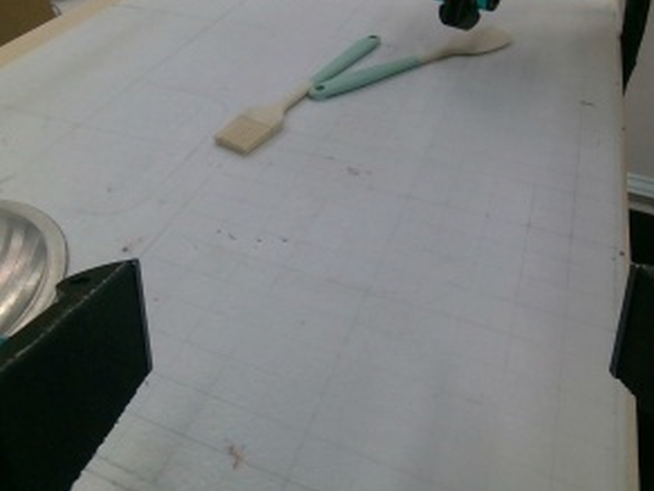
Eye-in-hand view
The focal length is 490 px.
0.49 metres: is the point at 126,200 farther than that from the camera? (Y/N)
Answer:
N.
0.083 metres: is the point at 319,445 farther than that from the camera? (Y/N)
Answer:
Y.
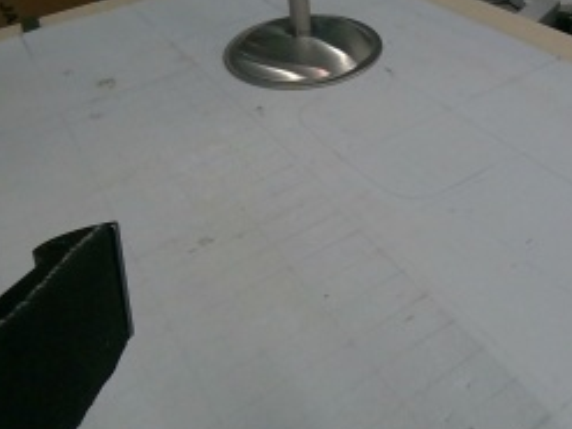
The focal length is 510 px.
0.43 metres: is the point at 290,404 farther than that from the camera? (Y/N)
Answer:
N.
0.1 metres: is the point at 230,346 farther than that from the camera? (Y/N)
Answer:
Y.
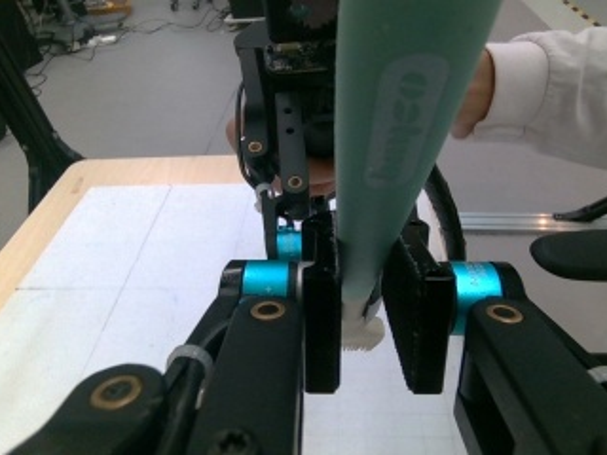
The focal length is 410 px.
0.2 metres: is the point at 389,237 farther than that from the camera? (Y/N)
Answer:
N.
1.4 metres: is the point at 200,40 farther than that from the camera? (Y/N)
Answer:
Y.
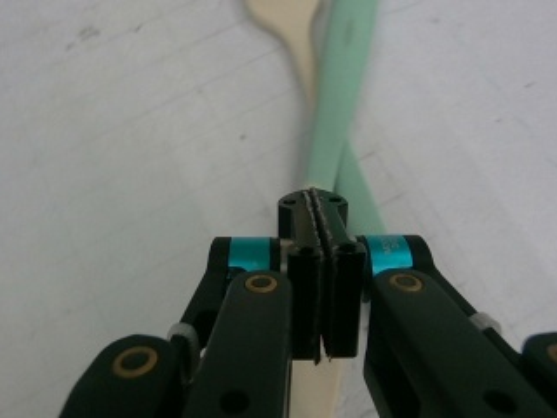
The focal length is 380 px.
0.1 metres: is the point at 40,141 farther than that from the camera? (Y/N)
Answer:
Y.
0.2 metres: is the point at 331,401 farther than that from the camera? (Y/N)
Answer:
N.
